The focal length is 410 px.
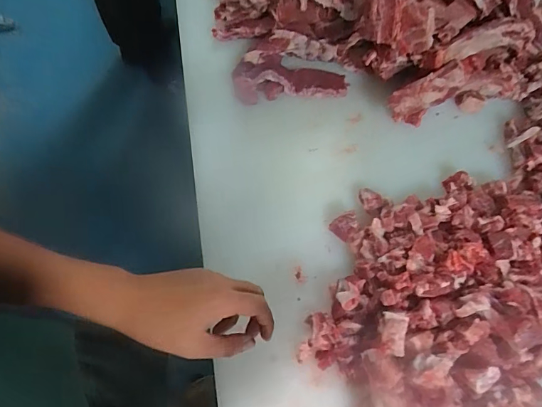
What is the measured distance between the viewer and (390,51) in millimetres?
535

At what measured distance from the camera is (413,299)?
0.468m

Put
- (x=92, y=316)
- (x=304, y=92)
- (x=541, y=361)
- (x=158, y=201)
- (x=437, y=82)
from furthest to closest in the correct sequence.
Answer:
(x=158, y=201), (x=304, y=92), (x=437, y=82), (x=541, y=361), (x=92, y=316)

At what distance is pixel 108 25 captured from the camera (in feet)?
4.843

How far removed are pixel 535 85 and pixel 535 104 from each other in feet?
0.093

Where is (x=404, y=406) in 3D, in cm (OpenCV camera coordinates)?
(14.0, 21.3, 43.0)

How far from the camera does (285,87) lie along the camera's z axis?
0.595 meters

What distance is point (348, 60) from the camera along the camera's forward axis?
2.001 ft

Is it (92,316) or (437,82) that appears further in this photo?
(437,82)

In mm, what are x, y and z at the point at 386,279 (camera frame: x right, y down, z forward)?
(135, 88, 480)

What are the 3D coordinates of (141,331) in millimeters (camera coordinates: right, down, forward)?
(-119, 117, 377)

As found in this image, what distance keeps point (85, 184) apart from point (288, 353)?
172.4cm

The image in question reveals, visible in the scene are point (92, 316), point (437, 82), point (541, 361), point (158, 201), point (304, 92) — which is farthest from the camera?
point (158, 201)

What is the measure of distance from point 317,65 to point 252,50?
0.325 feet

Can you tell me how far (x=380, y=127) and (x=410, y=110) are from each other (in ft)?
0.151

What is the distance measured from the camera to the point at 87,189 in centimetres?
194.2

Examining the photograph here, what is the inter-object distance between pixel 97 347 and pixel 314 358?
0.785ft

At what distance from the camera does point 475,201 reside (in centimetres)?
52.7

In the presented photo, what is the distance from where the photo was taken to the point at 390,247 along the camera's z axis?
49.8 centimetres

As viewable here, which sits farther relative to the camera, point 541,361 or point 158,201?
point 158,201

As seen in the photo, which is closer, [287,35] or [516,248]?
[516,248]

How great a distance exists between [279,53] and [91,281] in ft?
1.374

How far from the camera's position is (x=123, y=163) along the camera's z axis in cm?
190.0
